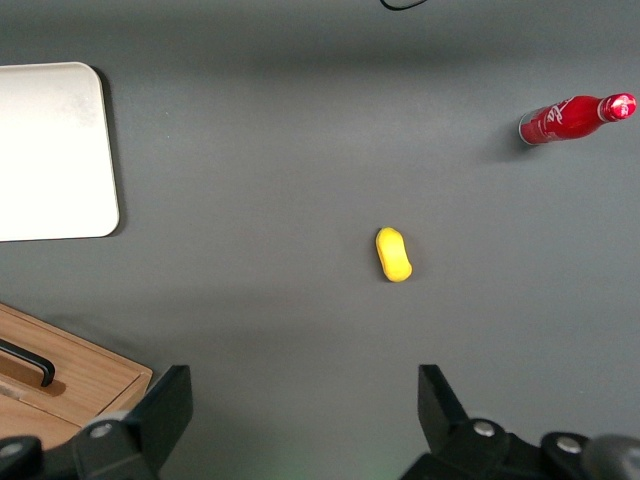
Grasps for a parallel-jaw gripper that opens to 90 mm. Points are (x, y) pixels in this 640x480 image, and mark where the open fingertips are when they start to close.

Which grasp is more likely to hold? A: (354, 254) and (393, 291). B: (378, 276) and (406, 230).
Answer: B

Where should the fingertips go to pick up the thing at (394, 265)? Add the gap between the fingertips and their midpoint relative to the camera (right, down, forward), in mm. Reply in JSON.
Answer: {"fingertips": [[373, 259], [409, 247]], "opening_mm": 58, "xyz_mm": [103, 20, 598]}

